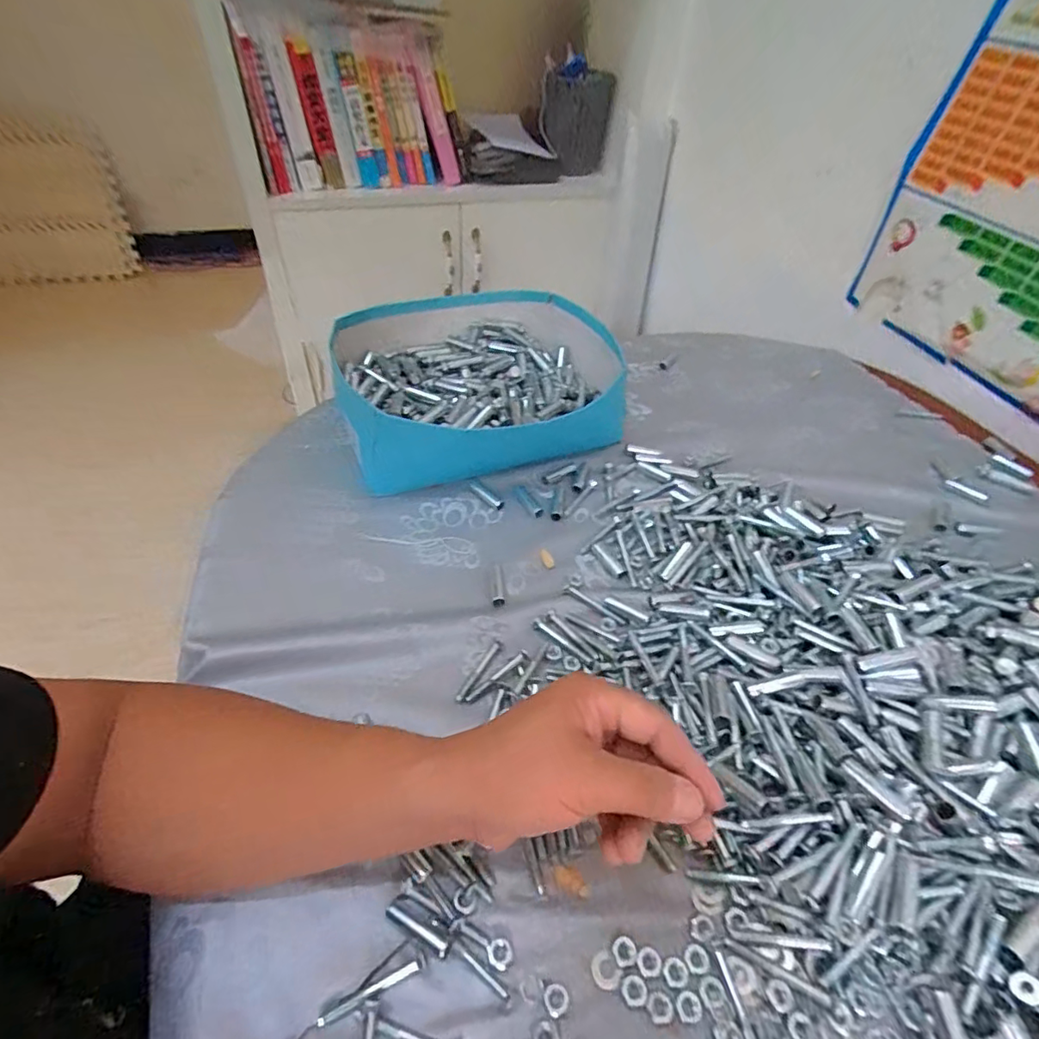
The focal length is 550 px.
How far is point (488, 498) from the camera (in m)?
0.543
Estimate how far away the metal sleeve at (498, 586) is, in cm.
46.8
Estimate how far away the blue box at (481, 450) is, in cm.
61.3
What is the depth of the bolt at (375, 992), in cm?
28.1
